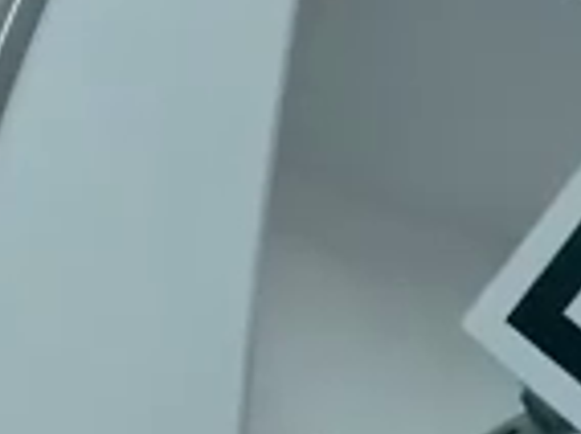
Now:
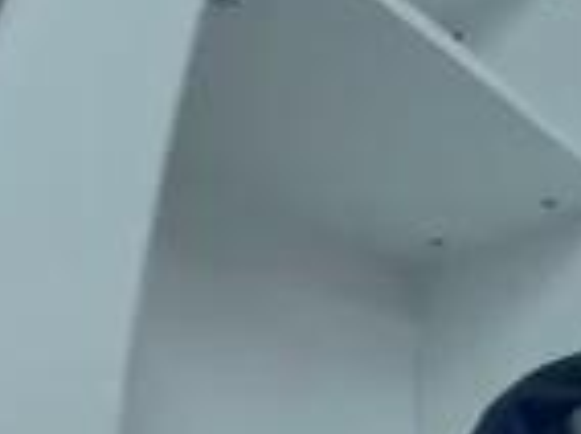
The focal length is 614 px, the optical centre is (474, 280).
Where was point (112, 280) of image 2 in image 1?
[224, 252]
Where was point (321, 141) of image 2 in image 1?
[449, 123]
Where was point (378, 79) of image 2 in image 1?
[506, 42]
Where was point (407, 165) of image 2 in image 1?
[543, 141]
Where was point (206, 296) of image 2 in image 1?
[342, 302]
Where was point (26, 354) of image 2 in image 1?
[117, 348]
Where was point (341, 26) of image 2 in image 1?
out of view
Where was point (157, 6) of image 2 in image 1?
out of view
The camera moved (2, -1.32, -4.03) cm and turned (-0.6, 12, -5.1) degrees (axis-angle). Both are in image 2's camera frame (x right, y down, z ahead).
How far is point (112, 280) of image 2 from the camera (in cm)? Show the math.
In image 1: (224, 252)
Lens distortion: too large to triangulate
Depth by eye ≈ 15.4 cm
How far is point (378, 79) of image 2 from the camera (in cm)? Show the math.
In image 1: (506, 42)
Lens distortion: too large to triangulate
Depth by eye ≈ 36.6 cm
